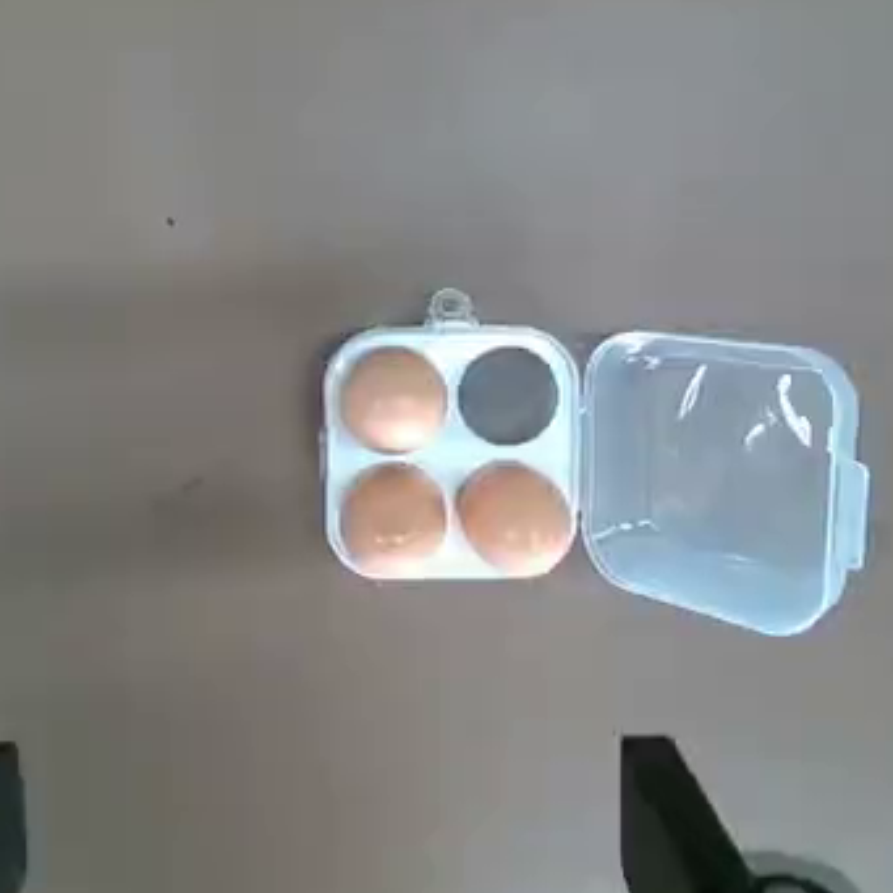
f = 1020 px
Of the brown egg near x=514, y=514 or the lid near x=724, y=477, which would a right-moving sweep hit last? The lid.
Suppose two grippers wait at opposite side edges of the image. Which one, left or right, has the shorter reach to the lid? Right.
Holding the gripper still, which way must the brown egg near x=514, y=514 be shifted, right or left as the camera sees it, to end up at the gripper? Left.
